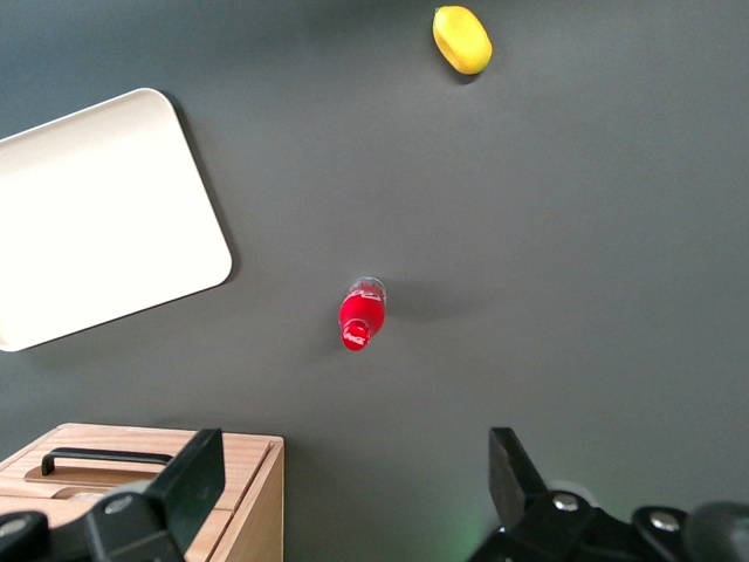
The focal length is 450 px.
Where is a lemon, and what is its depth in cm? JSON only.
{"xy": [461, 39], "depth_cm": 52.5}
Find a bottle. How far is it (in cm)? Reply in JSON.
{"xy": [364, 313], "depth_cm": 48.7}
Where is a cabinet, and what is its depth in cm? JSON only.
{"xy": [246, 459], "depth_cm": 61.5}
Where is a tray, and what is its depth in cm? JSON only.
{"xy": [100, 216], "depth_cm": 60.6}
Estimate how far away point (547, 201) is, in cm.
59.2
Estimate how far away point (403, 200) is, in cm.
59.6
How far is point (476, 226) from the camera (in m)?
0.600
